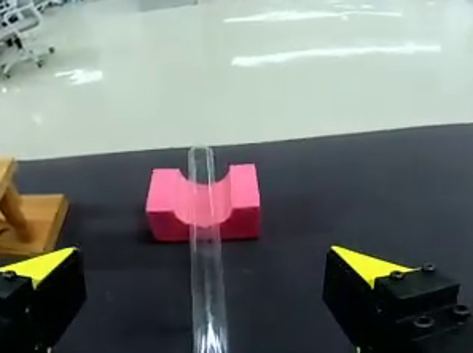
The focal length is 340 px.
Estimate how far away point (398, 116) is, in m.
1.72
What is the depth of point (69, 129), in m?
1.89
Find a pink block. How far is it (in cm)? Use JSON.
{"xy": [175, 197], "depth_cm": 23.4}
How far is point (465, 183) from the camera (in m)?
0.25
